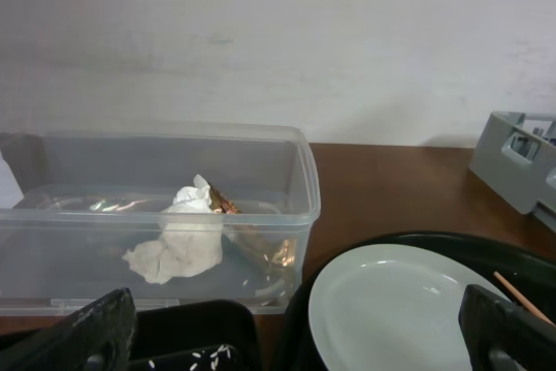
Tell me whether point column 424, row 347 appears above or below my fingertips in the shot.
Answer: below
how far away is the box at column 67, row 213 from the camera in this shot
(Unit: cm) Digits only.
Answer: 22.8
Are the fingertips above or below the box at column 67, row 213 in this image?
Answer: below
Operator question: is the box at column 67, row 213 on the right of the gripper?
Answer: no
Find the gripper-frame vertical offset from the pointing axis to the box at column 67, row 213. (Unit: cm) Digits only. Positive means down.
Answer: 4.4
